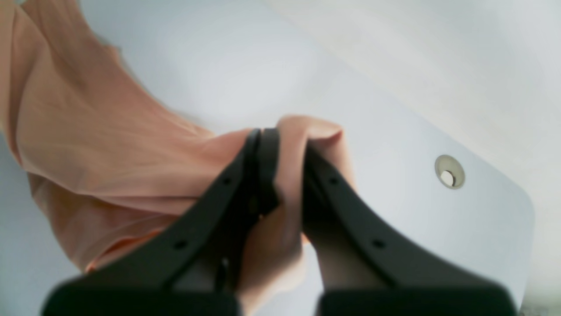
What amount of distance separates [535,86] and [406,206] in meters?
0.309

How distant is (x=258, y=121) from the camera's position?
0.387 metres

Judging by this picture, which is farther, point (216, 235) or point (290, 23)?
point (290, 23)

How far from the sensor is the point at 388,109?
1.579 feet

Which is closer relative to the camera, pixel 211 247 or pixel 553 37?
pixel 211 247

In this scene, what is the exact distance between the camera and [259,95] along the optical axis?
0.403m

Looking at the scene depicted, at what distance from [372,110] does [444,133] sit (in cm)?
17.7

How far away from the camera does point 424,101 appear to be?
20.07 inches

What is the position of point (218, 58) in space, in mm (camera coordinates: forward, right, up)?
(405, -106, 168)

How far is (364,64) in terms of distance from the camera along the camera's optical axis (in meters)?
0.498

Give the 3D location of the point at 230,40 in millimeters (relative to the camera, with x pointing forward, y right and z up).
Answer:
(426, -90, 209)

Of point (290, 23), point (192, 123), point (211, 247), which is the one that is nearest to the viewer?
point (211, 247)

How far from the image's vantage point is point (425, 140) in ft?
1.582

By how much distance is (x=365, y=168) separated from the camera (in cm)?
41.6

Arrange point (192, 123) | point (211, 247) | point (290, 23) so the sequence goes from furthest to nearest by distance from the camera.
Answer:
point (290, 23), point (192, 123), point (211, 247)

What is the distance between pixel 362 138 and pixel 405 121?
0.120 metres

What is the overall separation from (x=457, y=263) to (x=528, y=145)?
305 millimetres

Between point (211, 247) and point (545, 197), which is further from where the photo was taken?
point (545, 197)

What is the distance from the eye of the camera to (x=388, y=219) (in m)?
0.395

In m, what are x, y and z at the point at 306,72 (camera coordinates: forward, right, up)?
(0.451, 0.048, 0.161)

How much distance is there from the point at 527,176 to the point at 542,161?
4.8 cm

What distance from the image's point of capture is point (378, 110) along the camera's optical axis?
1.551 feet

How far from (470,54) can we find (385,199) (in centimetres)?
30.2
